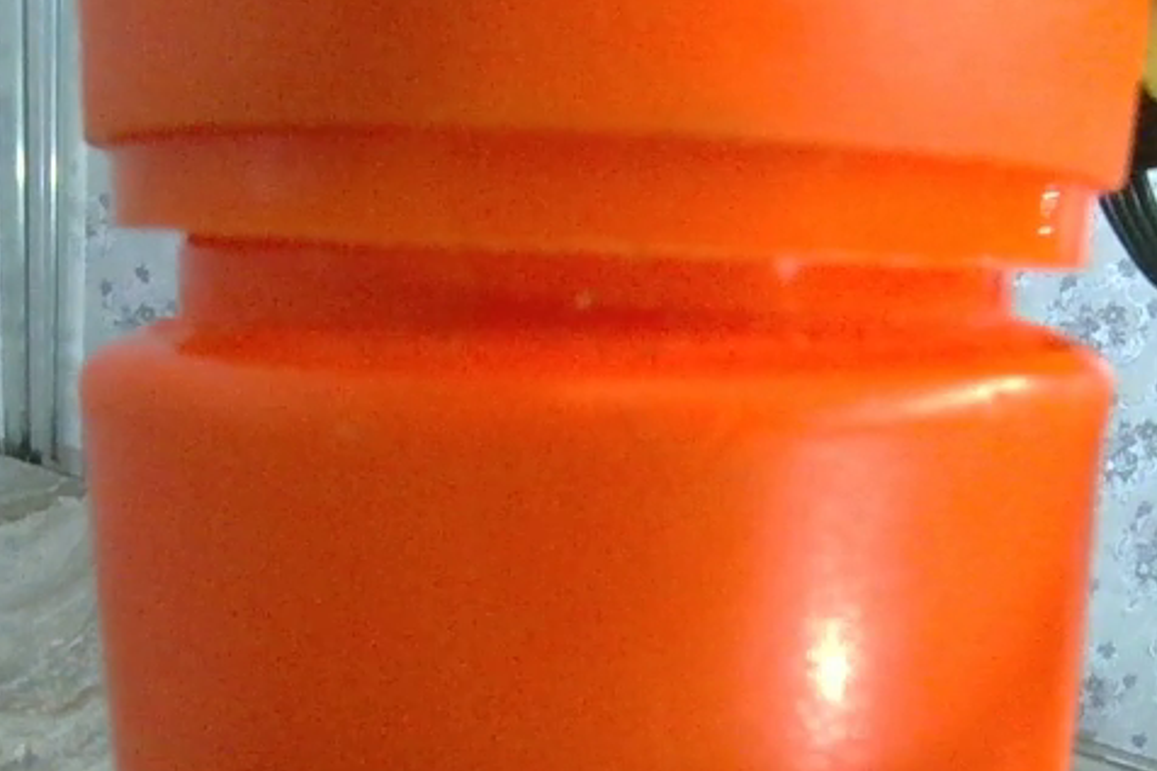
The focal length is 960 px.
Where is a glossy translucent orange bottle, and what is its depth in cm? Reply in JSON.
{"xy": [594, 463], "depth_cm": 4.3}
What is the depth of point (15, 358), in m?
0.71
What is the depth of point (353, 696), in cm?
4.6
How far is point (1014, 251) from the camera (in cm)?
4.9
